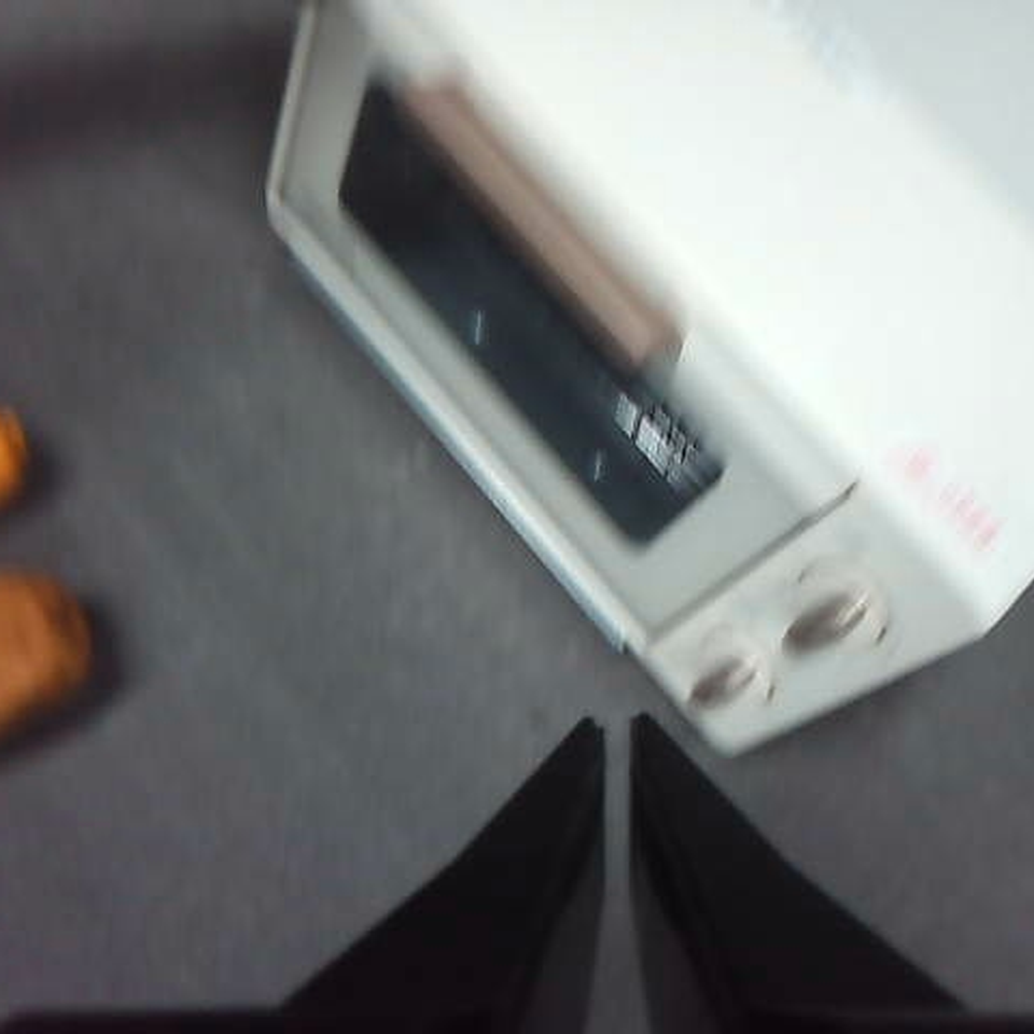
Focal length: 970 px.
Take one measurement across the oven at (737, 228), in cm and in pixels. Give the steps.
Actual size ≈ 26.6 cm
Edge pixels: (474, 479), (886, 87)
Size in pixels = √((886 - 474)² + (479 - 87)²) = 569 px
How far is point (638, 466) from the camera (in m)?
0.403
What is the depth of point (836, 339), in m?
0.351
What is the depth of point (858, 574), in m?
0.342
